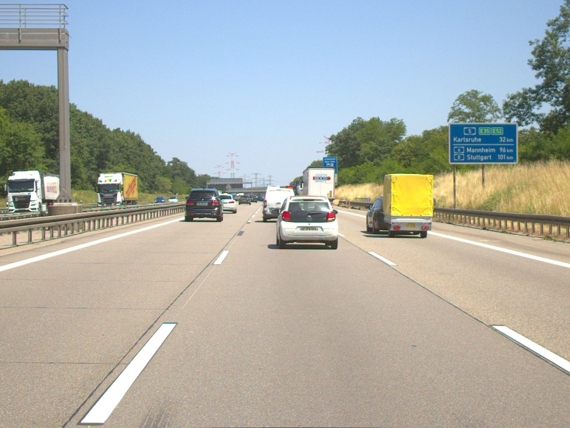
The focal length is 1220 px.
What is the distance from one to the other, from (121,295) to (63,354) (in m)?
6.38

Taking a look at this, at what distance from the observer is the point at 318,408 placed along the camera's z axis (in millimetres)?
8369

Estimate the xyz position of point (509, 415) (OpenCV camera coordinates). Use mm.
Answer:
(1516, 1346, 8230)

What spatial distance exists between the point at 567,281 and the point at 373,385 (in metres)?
12.3

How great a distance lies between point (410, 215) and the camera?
1641 inches

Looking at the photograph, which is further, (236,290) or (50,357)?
(236,290)

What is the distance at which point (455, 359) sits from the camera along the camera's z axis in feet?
35.7

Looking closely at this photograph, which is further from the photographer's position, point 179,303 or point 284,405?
point 179,303

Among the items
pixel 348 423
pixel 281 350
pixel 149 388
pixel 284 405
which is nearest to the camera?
pixel 348 423

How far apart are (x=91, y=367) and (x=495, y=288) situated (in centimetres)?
1012

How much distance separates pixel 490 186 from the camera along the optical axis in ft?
240

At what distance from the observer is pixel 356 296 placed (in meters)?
17.6

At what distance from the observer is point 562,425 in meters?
7.90

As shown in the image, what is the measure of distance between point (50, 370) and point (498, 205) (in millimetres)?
56084

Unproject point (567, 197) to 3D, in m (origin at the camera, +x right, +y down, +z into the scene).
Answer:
(12.16, -0.71, 52.54)

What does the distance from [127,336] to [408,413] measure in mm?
4805

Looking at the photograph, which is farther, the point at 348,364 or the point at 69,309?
the point at 69,309

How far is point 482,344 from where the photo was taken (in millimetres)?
12099

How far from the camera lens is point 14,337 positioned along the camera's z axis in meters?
12.3

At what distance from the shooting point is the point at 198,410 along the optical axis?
8.30 metres

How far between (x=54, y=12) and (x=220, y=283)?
1247 inches

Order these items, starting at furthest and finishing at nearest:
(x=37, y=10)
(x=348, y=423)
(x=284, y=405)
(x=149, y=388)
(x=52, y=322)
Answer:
(x=37, y=10), (x=52, y=322), (x=149, y=388), (x=284, y=405), (x=348, y=423)

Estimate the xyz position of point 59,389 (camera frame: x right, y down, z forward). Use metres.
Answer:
(-1.67, 1.29, 9.07)
